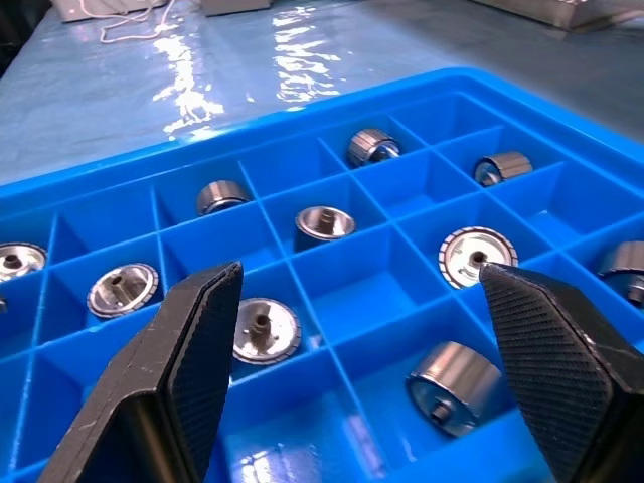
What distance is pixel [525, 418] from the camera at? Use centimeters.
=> Around 8.1 cm
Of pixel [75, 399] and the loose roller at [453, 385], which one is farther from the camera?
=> Pixel [75, 399]
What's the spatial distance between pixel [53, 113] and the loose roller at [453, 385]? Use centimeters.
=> Around 50.6 cm
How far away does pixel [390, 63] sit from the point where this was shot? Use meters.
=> Around 0.454 m
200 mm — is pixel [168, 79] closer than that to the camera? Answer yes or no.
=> No
